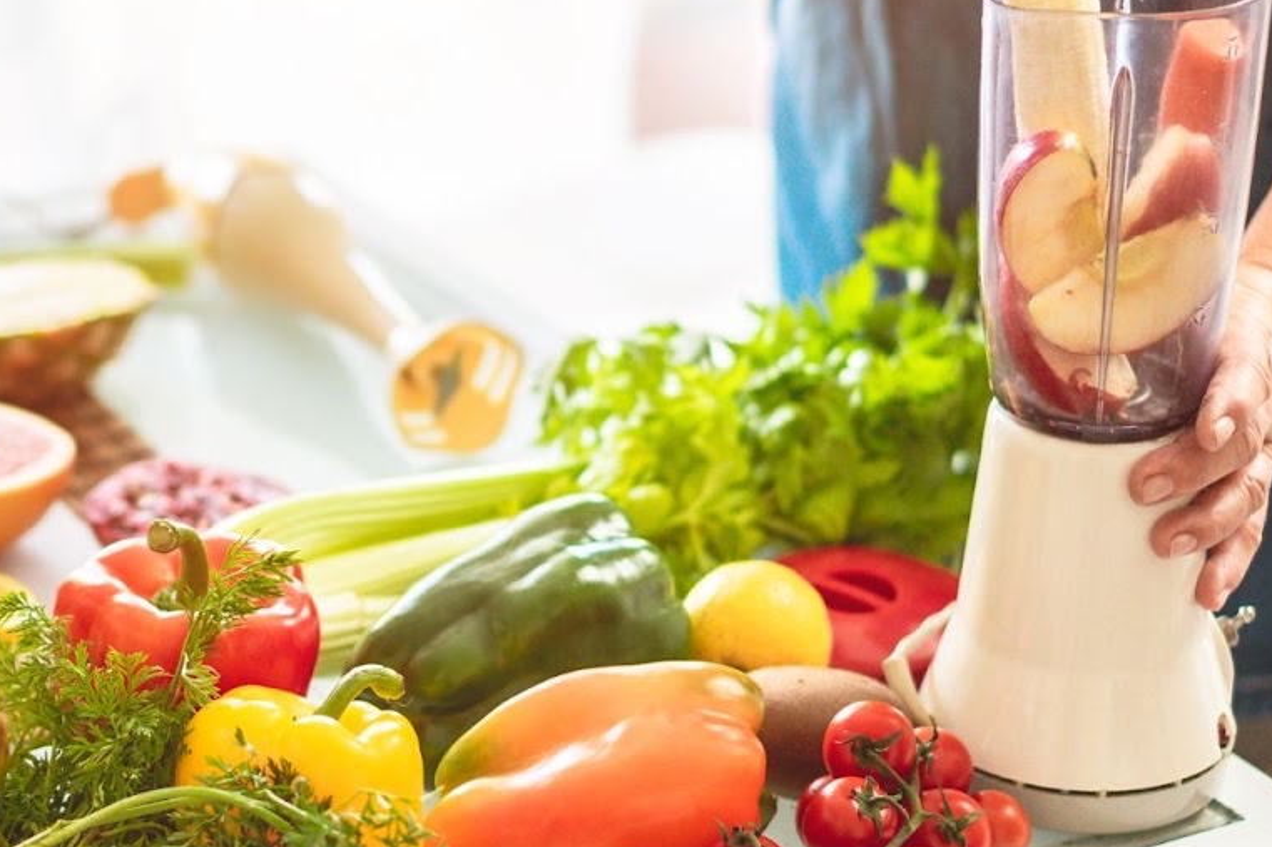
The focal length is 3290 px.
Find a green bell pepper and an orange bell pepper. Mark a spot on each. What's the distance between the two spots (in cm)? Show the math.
Green bell pepper: at (527, 615), depth ≈ 123.7 cm
Orange bell pepper: at (599, 784), depth ≈ 113.2 cm
Difference in the image plane ≈ 5.3 cm
Depth difference = 123.7 − 113.2 = 10.5 cm
Straight-line distance = √(difference in the image plane² + depth difference²) = √(5.3² + 10.5²) = 11.8 cm
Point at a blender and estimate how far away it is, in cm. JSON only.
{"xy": [1104, 380], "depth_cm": 113.5}
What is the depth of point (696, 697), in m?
1.171
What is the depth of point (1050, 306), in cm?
112.2
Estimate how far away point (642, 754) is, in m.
1.141
